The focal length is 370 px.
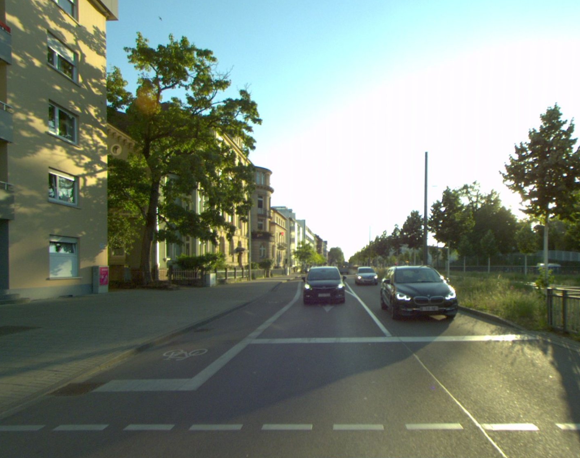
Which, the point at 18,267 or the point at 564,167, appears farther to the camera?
the point at 18,267

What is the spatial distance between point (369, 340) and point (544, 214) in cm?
703

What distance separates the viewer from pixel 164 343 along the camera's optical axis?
8.23 metres

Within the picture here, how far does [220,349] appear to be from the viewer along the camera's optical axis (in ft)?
25.7

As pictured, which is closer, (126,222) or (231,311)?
(231,311)

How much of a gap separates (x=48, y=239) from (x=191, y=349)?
11.4 meters

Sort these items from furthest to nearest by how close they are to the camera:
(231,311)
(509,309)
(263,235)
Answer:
(263,235) > (231,311) > (509,309)

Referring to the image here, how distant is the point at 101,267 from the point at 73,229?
2.20m

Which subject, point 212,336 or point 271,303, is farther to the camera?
point 271,303

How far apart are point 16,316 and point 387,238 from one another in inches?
1730

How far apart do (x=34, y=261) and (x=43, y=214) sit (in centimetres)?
195

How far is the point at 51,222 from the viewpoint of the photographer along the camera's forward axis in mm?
16179

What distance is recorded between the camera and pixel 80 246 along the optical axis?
17793mm

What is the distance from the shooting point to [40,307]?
13.6 meters

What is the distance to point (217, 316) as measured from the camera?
1241 centimetres

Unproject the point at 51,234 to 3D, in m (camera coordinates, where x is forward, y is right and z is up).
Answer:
(16.14, -9.67, -0.32)

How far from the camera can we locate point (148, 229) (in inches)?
880

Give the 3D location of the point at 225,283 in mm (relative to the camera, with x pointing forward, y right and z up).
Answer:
(30588, -5138, -4588)

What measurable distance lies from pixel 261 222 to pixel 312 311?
44.3 metres

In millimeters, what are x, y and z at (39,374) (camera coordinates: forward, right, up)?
(5938, -3911, -2314)

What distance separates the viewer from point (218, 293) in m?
22.0

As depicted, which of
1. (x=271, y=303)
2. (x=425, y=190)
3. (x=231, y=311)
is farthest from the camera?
(x=425, y=190)

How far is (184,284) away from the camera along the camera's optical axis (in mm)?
26514
